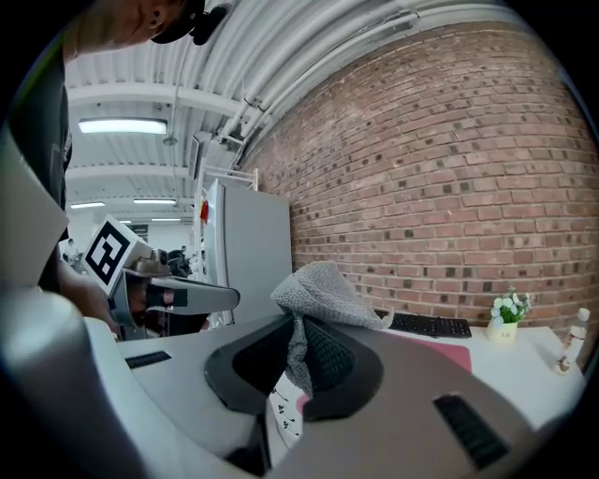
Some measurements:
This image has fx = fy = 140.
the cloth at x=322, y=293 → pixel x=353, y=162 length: 33.8 inches.
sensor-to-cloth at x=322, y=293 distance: 4.0 inches.
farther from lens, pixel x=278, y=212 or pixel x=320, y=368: Pixel x=278, y=212.
